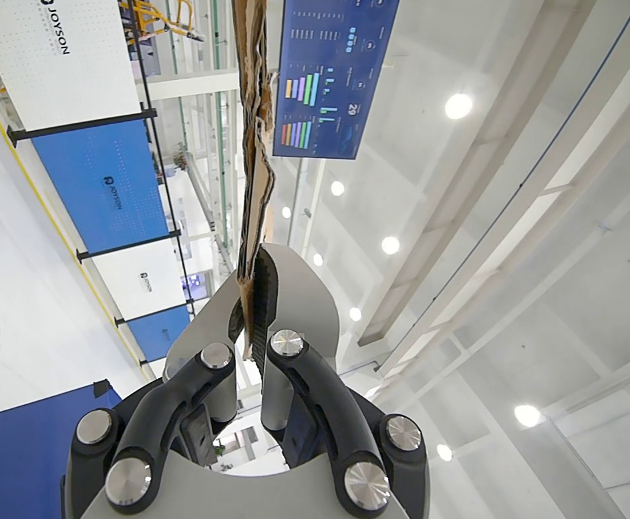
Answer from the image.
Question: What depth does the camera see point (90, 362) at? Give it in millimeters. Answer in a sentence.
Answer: Point (90, 362) appears at a camera distance of 2504 mm.

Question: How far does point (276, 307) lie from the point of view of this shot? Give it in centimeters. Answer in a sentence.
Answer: Measured from the camera, point (276, 307) is 10 cm away.

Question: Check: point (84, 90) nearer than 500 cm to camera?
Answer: yes

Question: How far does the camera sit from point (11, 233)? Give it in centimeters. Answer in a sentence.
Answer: Point (11, 233) sits 176 cm from the camera.

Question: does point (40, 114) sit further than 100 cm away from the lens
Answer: yes

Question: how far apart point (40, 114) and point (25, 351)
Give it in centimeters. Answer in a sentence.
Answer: The estimated distance from point (25, 351) to point (40, 114) is 181 cm.

